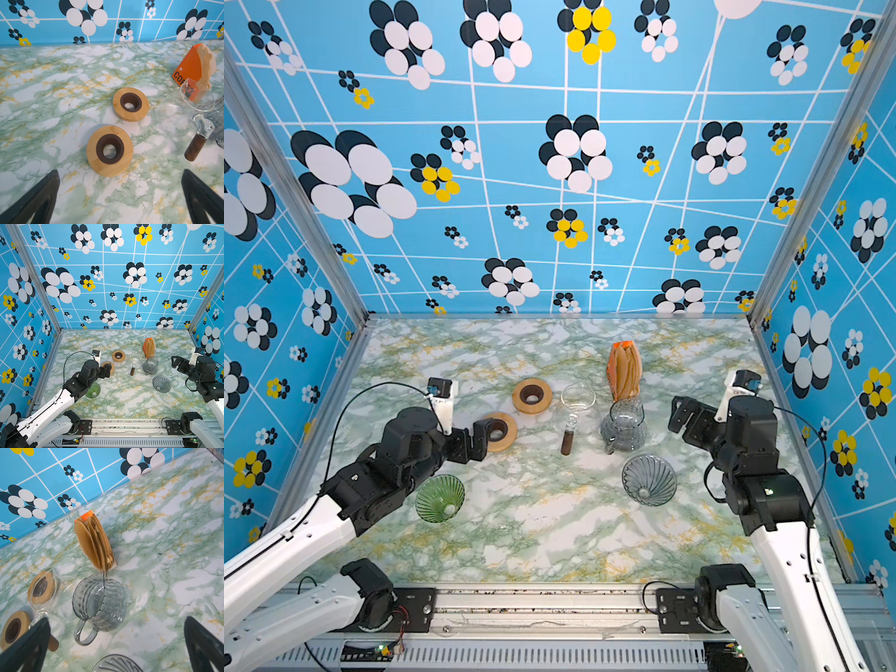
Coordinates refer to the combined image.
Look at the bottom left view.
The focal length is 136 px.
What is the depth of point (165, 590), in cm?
30.3
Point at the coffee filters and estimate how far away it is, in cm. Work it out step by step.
Pixel: (93, 541)
Edges: (81, 516), (108, 570)
Size in pixels = √((108 - 81)² + (570 - 516)²) = 60 px
Physical size ≈ 15.5 cm
Distance = focal length · physical size / size in pixels = 136 · 15.5 / 60 = 35.1 cm
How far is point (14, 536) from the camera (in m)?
0.712
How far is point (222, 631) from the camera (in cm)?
23.8
